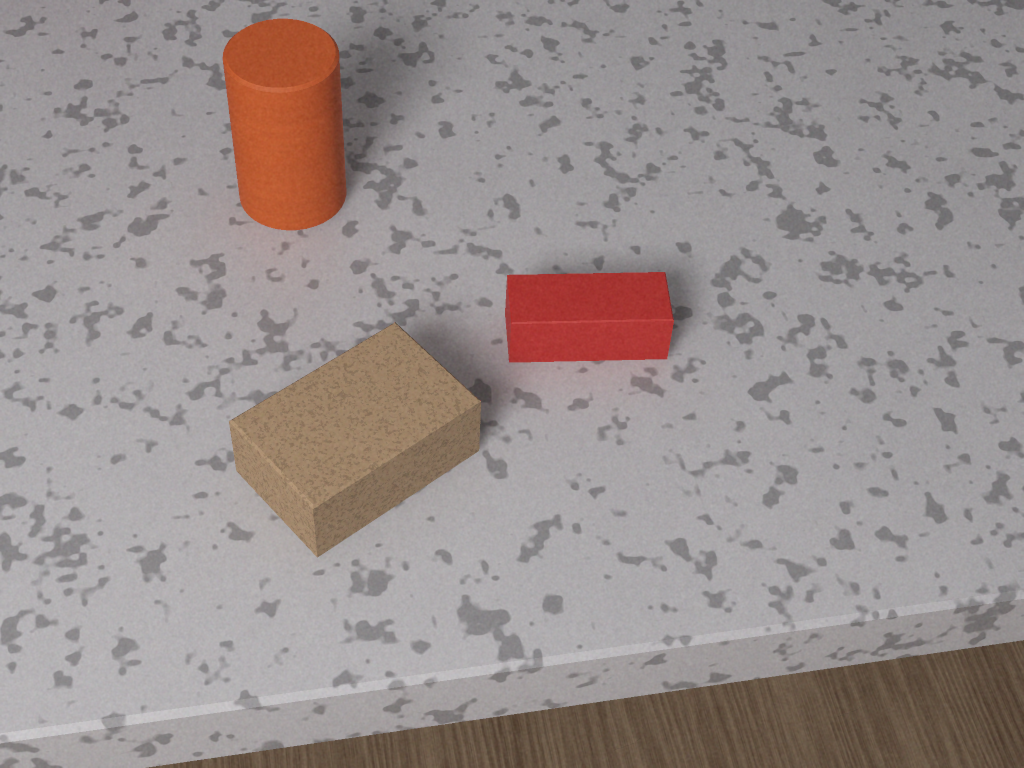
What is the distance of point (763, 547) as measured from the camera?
491mm

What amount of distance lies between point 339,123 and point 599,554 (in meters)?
0.18

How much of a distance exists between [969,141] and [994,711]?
0.73 metres

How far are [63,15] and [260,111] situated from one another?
0.16 meters

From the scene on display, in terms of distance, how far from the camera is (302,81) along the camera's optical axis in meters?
0.52

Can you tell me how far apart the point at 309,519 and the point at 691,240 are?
0.613 feet

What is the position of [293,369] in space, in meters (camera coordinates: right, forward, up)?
(-0.072, 0.529, 0.005)

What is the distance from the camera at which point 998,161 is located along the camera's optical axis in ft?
2.00

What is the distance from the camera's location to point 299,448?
475mm

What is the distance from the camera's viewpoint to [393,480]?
1.587 ft

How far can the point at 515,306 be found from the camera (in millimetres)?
524

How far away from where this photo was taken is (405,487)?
1.612 feet

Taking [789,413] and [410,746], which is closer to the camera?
[789,413]

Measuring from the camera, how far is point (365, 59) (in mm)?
633

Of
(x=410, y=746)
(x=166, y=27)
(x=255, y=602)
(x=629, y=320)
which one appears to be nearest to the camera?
(x=255, y=602)

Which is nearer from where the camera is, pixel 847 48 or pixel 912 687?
pixel 847 48

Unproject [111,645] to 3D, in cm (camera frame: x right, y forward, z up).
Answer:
(-11.5, 46.0, -7.5)

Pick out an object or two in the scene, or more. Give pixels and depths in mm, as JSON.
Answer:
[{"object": "block", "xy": [588, 317], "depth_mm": 522}, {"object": "box", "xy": [356, 437], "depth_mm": 478}]
